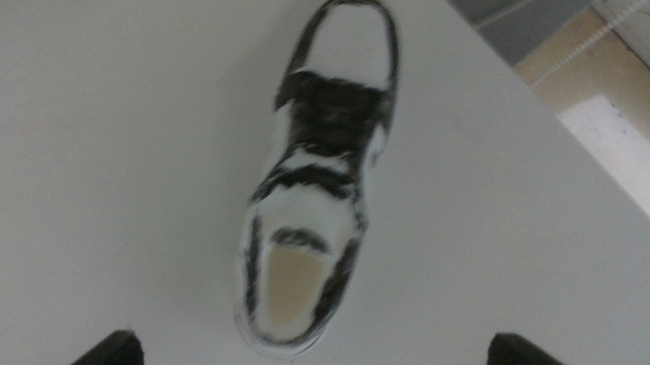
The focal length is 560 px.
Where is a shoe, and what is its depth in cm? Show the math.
Position in the image: (337, 91)
Edges: (268, 165), (365, 188)
Apparent size = √((365 - 268)² + (188 - 165)²) = 100 px
Actual size ≈ 4.0 cm
Distance = focal length · actual size / apparent size = 560 · 4.0 / 100 = 22.4 cm
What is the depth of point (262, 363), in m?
0.268
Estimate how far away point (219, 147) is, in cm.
27.7
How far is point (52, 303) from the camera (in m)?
0.274
